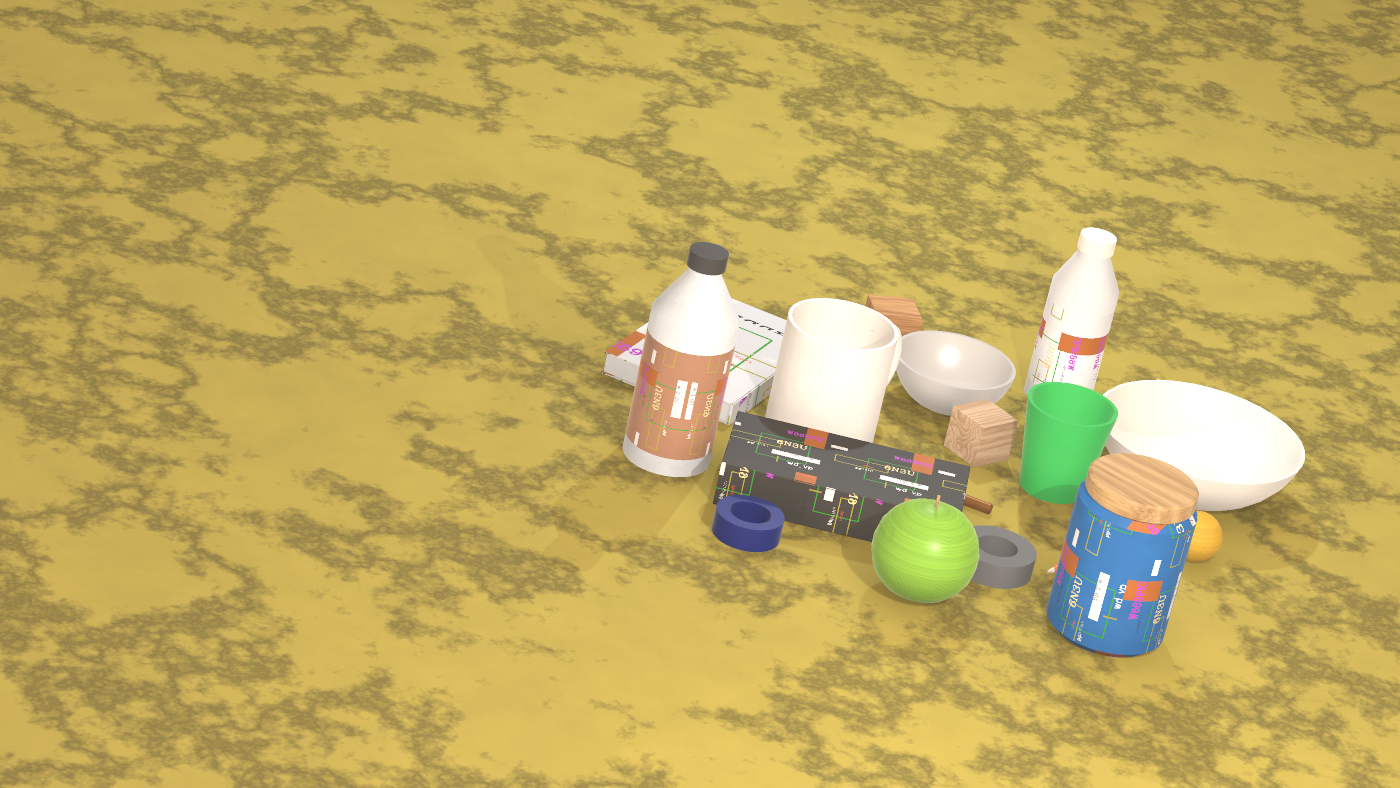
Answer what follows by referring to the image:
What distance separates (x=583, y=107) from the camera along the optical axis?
11.848 feet

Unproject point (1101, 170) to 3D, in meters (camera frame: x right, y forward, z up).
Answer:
(0.380, 3.715, 0.211)

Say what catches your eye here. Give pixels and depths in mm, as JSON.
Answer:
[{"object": "cup", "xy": [1062, 438], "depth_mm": 3055}, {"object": "jar", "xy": [1123, 555], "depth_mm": 2846}]

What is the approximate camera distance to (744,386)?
3.125 meters

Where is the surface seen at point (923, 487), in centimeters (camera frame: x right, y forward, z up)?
(17.0, 299.1, -7.1)

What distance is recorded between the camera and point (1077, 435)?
3.052 m

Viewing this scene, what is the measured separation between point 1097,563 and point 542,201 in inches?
29.78

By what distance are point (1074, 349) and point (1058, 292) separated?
0.162 feet

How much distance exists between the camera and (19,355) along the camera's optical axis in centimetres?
298.0

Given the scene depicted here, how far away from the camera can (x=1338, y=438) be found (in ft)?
10.807

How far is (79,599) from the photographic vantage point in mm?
2687

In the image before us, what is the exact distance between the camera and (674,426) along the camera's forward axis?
2.987 m

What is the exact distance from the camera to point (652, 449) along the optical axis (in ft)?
9.842

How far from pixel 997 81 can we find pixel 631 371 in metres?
0.865

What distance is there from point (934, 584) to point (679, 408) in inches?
9.92

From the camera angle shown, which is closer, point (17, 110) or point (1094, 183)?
point (17, 110)

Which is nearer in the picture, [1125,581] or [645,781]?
[645,781]
